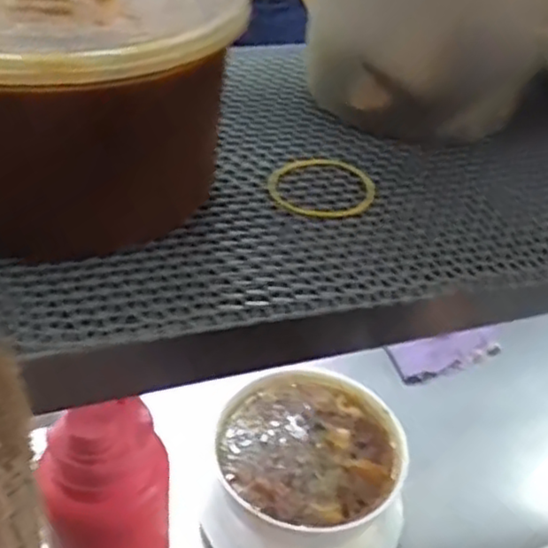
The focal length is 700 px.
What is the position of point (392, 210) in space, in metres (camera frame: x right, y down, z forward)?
(0.054, -0.029, 0.315)

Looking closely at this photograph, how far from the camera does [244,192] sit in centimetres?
32.1

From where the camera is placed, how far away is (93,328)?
24.4 cm

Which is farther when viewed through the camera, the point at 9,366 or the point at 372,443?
the point at 372,443

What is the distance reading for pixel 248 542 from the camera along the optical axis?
634mm

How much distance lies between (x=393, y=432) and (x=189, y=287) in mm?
447

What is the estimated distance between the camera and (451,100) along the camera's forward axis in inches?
14.46

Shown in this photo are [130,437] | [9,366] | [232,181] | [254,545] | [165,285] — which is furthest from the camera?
[254,545]

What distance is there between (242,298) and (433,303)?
0.074 metres

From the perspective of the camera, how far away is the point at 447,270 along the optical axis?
0.927 feet

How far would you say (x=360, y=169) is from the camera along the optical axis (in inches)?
13.41

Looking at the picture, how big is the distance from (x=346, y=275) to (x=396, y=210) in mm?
55

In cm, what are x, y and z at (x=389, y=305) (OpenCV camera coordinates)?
(4.4, 1.2, 26.4)

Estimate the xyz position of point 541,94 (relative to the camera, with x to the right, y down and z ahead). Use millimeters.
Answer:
(164, -110, 426)

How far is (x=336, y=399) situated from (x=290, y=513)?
0.452 feet

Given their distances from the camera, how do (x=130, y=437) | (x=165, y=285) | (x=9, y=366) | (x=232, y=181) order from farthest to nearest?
(x=130, y=437) → (x=232, y=181) → (x=165, y=285) → (x=9, y=366)

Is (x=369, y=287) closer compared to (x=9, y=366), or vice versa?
(x=9, y=366)

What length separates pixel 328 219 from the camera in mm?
305

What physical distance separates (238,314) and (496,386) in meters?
0.813

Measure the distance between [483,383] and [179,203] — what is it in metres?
0.768

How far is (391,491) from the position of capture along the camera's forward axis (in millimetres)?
612

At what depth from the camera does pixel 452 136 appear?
0.366m
